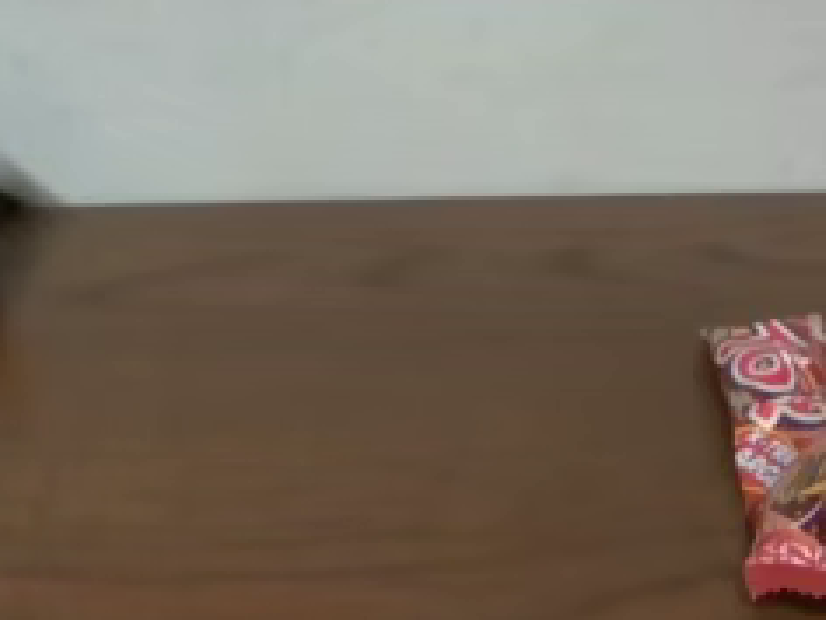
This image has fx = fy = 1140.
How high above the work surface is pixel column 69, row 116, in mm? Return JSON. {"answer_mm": 49}
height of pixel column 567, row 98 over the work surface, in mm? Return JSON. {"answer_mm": 53}
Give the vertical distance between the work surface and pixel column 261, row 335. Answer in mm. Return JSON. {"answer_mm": 0}
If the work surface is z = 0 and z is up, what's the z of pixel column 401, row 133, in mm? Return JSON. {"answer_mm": 36}
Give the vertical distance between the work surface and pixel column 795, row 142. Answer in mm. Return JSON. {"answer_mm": 26}
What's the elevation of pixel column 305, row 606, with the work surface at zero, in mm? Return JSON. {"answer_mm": 0}
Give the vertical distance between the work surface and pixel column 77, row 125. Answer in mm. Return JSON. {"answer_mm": 45}
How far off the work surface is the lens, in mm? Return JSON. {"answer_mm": 243}
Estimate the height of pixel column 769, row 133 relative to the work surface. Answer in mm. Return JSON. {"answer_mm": 32}
